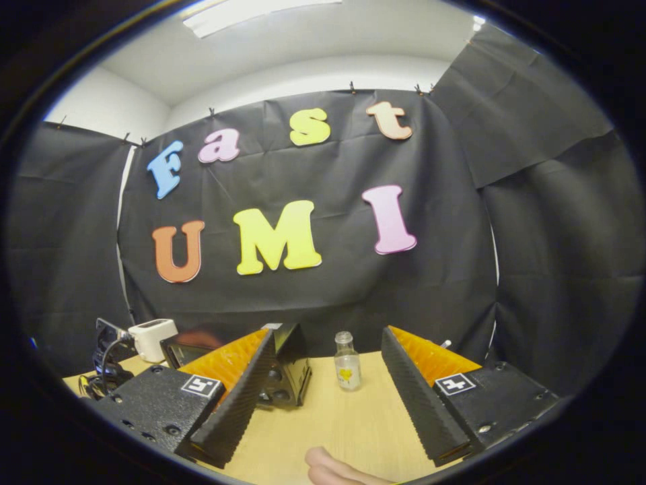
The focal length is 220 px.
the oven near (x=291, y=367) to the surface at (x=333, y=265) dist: 48.7 cm.
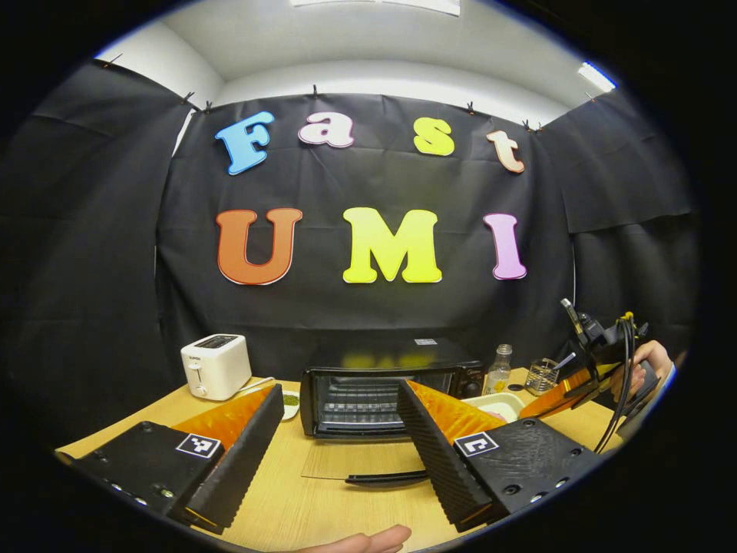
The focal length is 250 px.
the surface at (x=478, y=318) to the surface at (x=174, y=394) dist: 99.5 cm.
